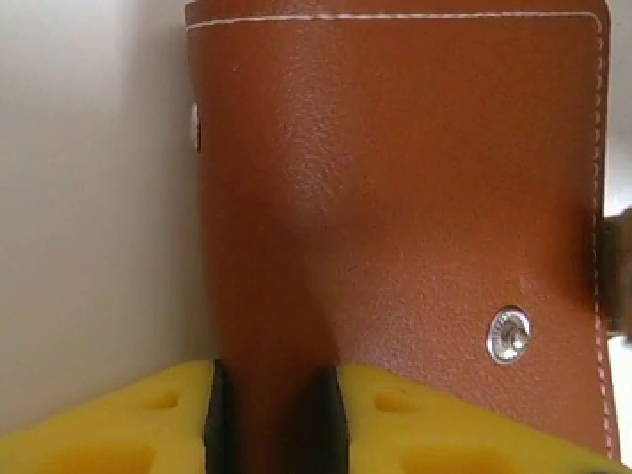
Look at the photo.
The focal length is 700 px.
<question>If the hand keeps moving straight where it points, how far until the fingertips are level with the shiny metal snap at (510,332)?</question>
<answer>0.011 meters.</answer>
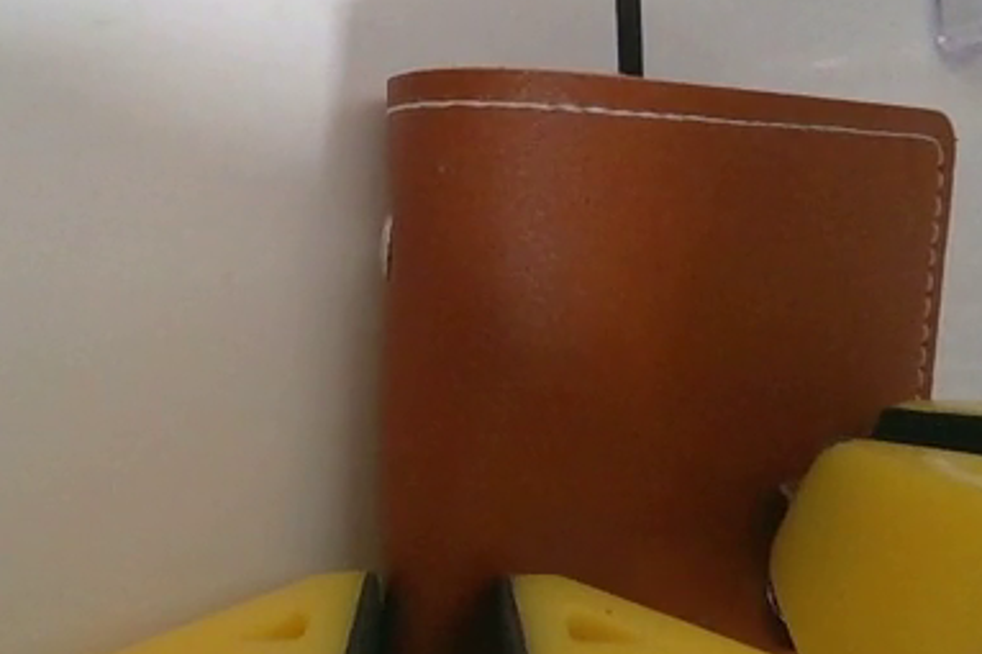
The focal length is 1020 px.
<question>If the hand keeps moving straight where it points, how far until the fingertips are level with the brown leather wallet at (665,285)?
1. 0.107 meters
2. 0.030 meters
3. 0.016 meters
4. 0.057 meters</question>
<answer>3</answer>
